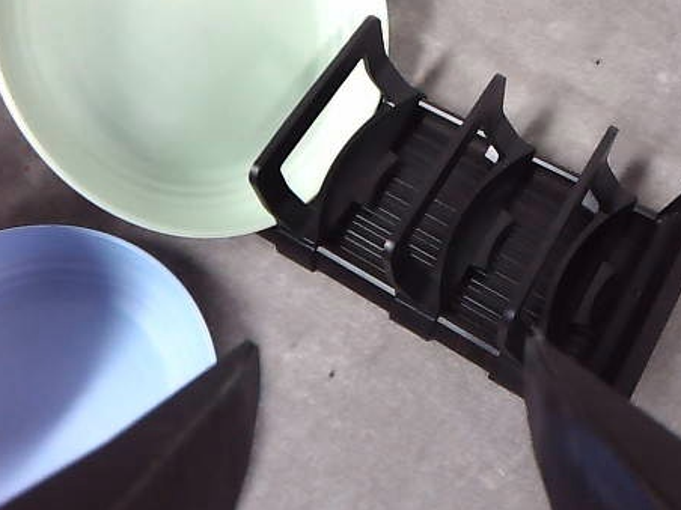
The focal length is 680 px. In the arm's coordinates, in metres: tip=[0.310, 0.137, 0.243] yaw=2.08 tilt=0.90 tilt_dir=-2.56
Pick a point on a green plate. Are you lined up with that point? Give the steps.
Green plate: pixel (175, 21)
Spot straight below the gripper: (429, 502)
Error right in the image ≈ -0.113 m
Error up in the image ≈ 0.200 m
Image right, in the arm's axes = (cos(yaw), sin(yaw)) = (cos(2.08), sin(2.08)) = (-0.487, 0.873)
Image up, in the arm's axes = (-sin(yaw), cos(yaw)) = (-0.873, -0.487)
Move = error right × image right + error up × image up = -0.113 × (-0.487, 0.873) + 0.200 × (-0.873, -0.487) = (-0.120, -0.196) m
New position = tip + move = (0.310, 0.137) + (-0.120, -0.196) = (0.190, -0.059) m
Distance to move = √((-0.120)² + (-0.196)²) = 0.230 m
Lined up (within 0.02 m)? 0.230 ≥ 0.02, so no
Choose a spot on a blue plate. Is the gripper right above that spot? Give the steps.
Blue plate: pixel (29, 352)
Spot straight below the gripper: (429, 502)
Error right in the image ≈ -0.195 m
Error up in the image ≈ 0.067 m
Image right, in the arm's axes = (cos(yaw), sin(yaw)) = (cos(2.08), sin(2.08)) = (-0.487, 0.873)
Image up, in the arm's axes = (-sin(yaw), cos(yaw)) = (-0.873, -0.487)
Move = error right × image right + error up × image up = -0.195 × (-0.487, 0.873) + 0.067 × (-0.873, -0.487) = (0.036, -0.203) m
New position = tip + move = (0.310, 0.137) + (0.036, -0.203) = (0.346, -0.066) m
Distance to move = √(0.036² + (-0.203)²) = 0.206 m
Lined up (within 0.02 m)? 0.206 ≥ 0.02, so no
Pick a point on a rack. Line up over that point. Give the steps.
Rack: pixel (528, 232)
Spot straight below the gripper: (429, 502)
Error right in the image ≈ 0.056 m
Error up in the image ≈ 0.129 m
Image right, in the arm's axes = (cos(yaw), sin(yaw)) = (cos(2.08), sin(2.08)) = (-0.487, 0.873)
Image up, in the arm's axes = (-sin(yaw), cos(yaw)) = (-0.873, -0.487)
Move = error right × image right + error up × image up = 0.056 × (-0.487, 0.873) + 0.129 × (-0.873, -0.487) = (-0.140, -0.014) m
New position = tip + move = (0.310, 0.137) + (-0.140, -0.014) = (0.170, 0.123) m
Distance to move = √((-0.140)² + (-0.014)²) = 0.141 m
Lined up before the move (within 0.02 m)? 0.141 ≥ 0.02, so no
